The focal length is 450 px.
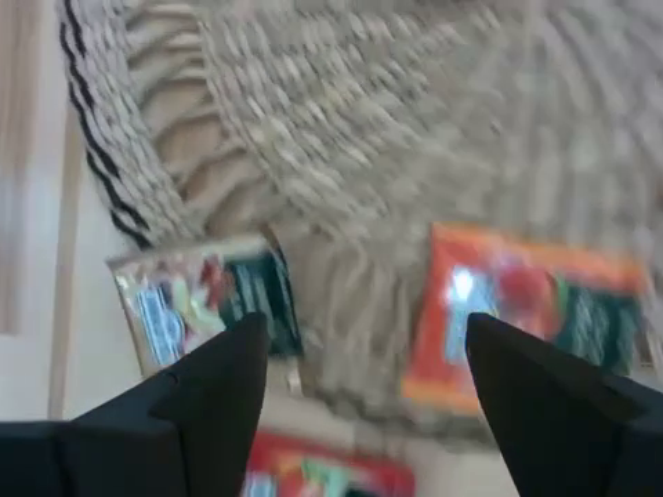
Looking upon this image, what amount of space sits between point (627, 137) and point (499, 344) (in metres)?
0.12

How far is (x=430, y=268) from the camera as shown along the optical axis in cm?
16.8

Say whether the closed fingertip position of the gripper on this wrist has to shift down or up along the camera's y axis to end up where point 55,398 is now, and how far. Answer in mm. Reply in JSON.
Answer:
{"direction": "down", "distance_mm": 44}

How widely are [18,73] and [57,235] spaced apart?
73 millimetres

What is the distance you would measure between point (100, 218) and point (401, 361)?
0.441 ft

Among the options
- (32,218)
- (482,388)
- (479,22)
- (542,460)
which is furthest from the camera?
(32,218)

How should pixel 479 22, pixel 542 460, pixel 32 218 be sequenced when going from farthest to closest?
pixel 32 218, pixel 479 22, pixel 542 460

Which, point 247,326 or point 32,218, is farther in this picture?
point 32,218

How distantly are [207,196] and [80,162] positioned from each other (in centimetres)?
5.8

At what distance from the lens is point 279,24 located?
0.18m

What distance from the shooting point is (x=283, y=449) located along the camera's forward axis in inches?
6.85

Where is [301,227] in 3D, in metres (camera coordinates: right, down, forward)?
(-0.012, -0.008, 0.175)

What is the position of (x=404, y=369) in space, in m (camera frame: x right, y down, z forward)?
(0.027, 0.045, 0.168)

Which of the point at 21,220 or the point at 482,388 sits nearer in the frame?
the point at 482,388

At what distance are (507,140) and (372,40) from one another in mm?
64

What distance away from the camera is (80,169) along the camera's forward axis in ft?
0.61

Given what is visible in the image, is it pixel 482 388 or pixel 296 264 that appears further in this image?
pixel 296 264

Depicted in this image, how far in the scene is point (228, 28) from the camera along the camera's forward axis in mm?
180

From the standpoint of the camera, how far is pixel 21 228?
0.628ft

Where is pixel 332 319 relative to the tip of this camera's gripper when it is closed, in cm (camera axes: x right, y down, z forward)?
(-0.9, 0.8, 6.3)

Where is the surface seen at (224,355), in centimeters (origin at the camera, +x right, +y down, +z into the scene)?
(-1.9, 1.9, 8.0)

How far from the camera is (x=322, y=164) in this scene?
0.17m

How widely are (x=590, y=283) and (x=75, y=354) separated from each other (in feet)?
0.67

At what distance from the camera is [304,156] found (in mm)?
175

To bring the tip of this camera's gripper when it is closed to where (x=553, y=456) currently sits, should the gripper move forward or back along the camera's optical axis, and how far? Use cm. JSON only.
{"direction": "back", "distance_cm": 3.6}

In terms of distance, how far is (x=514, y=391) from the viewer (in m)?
0.08

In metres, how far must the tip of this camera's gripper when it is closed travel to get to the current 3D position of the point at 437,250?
0.07
